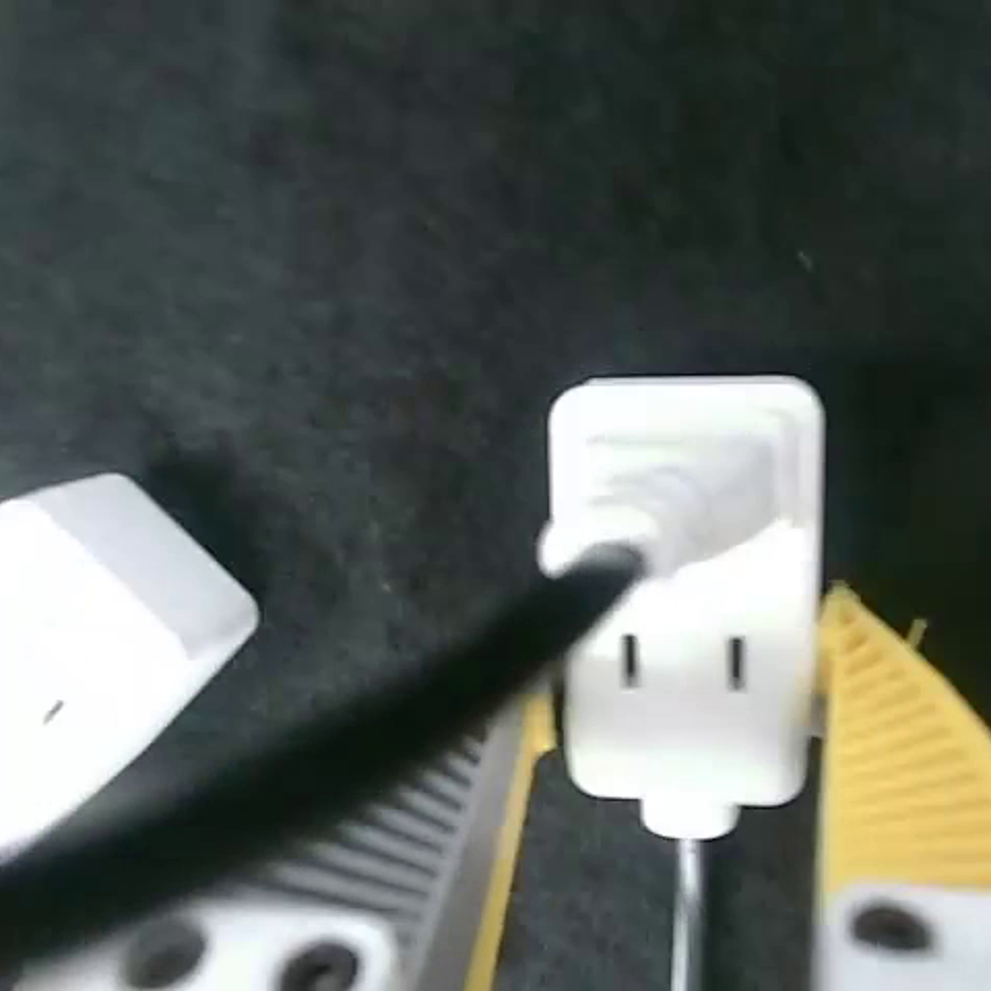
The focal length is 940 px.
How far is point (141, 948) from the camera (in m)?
0.071
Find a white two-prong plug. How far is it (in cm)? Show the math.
Position in the image: (690, 690)
Edge pixels: (676, 836), (684, 378)
Size in pixels = √((684 - 676)² + (836 - 378)²) = 458 px
True size ≈ 5.6 cm
Depth = focal length · true size / size in pixels = 940 · 5.6 / 458 = 11.5 cm
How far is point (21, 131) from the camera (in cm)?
13.0
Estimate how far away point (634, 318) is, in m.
0.123
